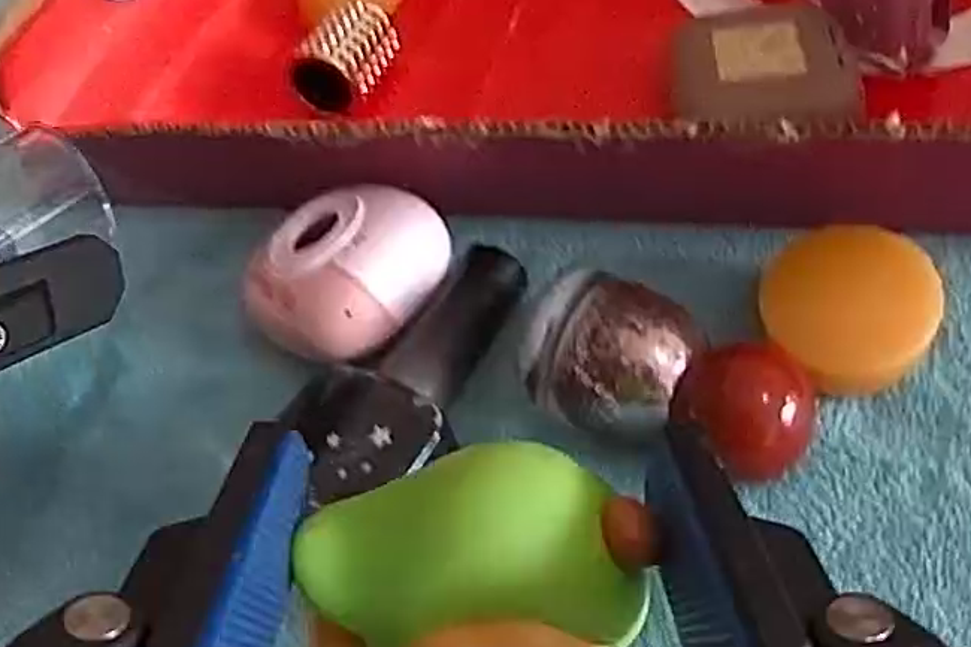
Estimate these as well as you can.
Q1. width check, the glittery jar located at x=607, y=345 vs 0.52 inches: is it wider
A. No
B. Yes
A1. B.

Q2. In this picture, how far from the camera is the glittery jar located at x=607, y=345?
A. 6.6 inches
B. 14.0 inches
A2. A.

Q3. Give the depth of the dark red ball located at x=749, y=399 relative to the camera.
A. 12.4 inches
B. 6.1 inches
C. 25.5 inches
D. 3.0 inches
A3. B.

